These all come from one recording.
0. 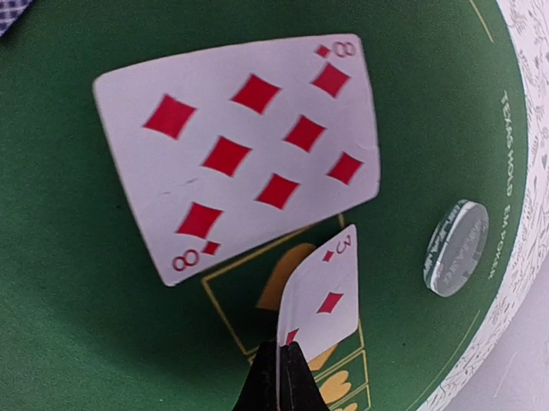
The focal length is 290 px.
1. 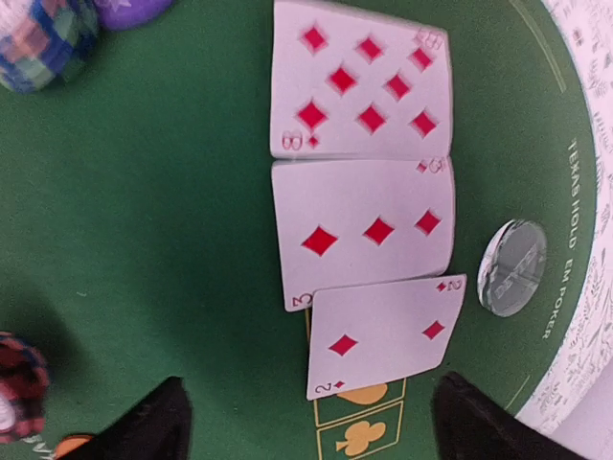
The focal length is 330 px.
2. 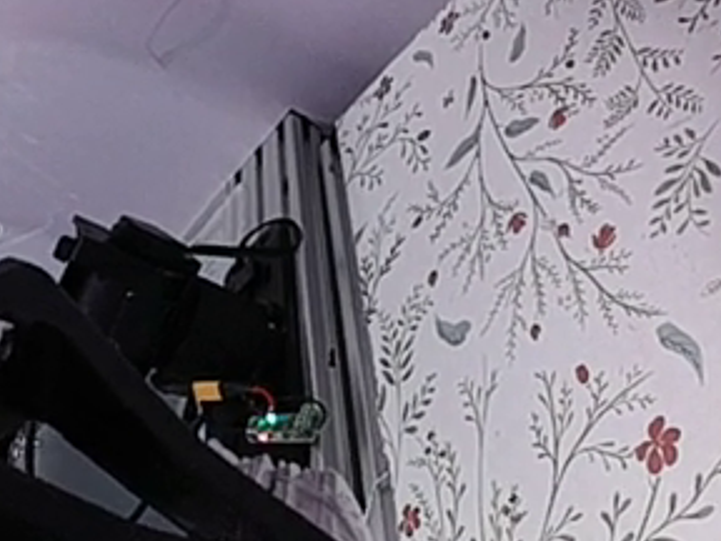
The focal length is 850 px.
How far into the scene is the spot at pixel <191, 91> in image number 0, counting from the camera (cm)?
7.2
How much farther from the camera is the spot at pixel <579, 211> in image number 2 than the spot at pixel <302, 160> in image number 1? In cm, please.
24.5
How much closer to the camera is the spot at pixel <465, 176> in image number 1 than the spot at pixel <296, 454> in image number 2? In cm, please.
30.3
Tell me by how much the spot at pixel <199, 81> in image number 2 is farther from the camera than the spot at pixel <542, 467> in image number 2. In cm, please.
31.9
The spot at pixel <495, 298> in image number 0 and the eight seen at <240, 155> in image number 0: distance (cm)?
32.7
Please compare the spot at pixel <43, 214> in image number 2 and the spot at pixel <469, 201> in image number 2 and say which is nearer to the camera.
spot at pixel <469, 201> in image number 2
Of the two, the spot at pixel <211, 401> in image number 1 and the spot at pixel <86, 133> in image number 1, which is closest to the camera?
spot at pixel <86, 133> in image number 1
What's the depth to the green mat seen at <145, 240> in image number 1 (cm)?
10.9
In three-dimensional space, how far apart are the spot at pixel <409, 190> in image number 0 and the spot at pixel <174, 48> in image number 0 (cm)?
10.7
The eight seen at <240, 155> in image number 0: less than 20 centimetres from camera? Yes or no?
Yes.
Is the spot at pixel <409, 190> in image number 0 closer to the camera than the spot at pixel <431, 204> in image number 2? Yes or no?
Yes.
